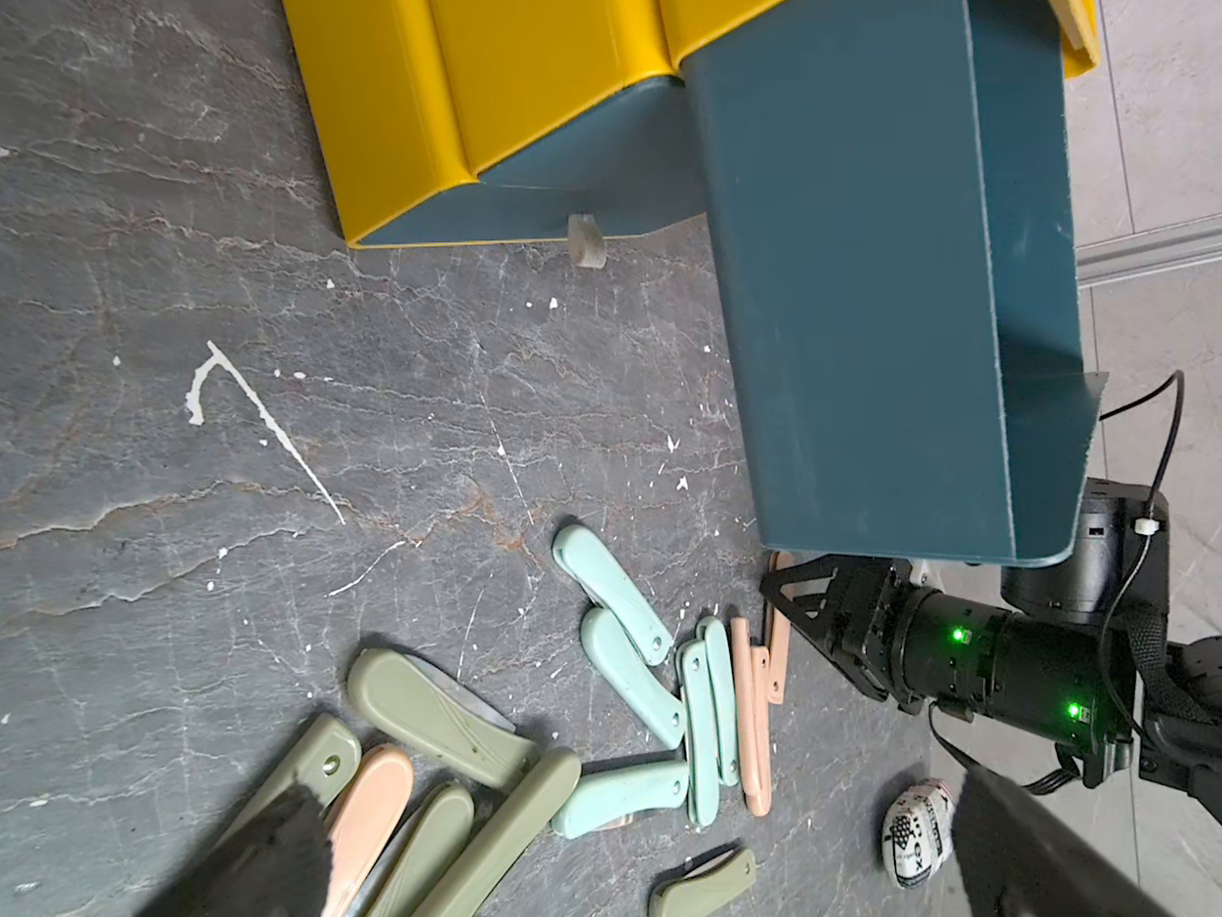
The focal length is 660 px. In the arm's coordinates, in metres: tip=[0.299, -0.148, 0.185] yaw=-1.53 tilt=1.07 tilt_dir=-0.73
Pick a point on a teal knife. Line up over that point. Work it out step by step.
Teal knife: at (606, 642)
Where the gripper would land: (207, 714)
Offset right in the picture ≈ 0.167 m
Offset up in the picture ≈ 0.014 m
Picture right, in the arm's axes = (cos(yaw), sin(yaw)) = (cos(-1.53), sin(-1.53)) = (0.041, -0.999)
Picture up, in the arm's axes = (-sin(yaw), cos(yaw)) = (0.999, 0.041)
Move = offset right × picture right + offset up × picture up = 0.167 × (0.041, -0.999) + 0.014 × (0.999, 0.041) = (0.021, -0.166) m
Goal = tip + move = (0.299, -0.148) + (0.021, -0.166) = (0.320, -0.314) m
Length of the move = √(0.021² + (-0.166)²) = 0.167 m
Already lined up (within 0.02 m)? 0.167 ≥ 0.02, so no
